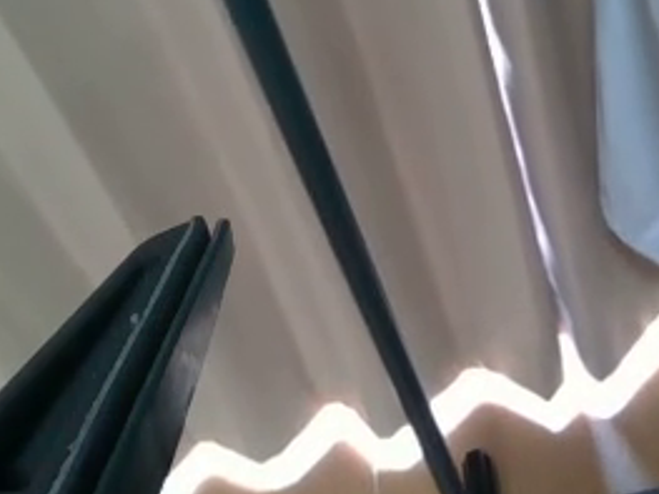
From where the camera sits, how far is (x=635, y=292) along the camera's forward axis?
831 mm

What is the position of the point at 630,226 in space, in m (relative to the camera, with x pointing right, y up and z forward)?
(0.268, 0.019, 0.699)

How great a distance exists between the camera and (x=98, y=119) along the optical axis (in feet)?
2.38

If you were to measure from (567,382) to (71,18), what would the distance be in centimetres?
62.4

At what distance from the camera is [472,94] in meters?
0.69

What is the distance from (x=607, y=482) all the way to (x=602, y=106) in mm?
467

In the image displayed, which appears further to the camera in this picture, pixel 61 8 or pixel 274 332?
pixel 274 332

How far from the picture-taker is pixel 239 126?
0.72 metres

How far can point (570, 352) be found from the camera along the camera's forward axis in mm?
888

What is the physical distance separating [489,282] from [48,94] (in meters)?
0.43

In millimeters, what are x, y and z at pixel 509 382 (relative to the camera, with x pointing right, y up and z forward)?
(210, -156, 921)

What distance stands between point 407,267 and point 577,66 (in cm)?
27.3

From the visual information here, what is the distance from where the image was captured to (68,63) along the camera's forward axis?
69.6 cm

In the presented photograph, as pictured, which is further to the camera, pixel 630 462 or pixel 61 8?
pixel 630 462

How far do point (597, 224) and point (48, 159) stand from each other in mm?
500

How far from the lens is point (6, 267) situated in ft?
2.74

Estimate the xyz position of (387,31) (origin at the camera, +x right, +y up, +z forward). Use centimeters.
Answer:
(5.0, 17.6, 67.6)

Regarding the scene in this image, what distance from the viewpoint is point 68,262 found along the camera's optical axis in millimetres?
825

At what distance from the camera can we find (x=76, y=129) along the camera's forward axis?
0.73 metres

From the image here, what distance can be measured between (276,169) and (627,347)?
44.0 cm
